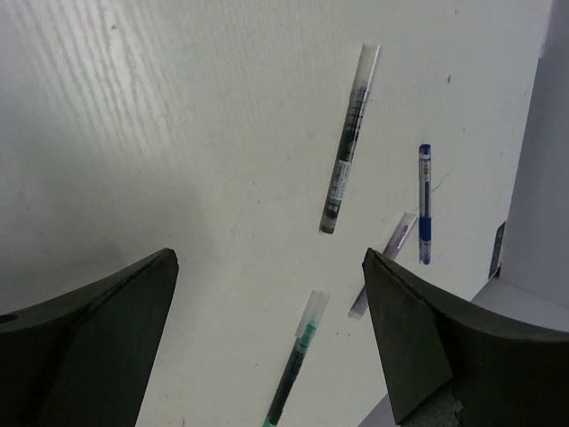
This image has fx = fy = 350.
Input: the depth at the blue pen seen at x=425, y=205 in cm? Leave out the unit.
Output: 36.8
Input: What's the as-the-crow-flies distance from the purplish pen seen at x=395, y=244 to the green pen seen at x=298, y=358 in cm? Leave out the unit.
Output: 14.5
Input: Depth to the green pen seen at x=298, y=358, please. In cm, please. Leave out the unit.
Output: 30.6
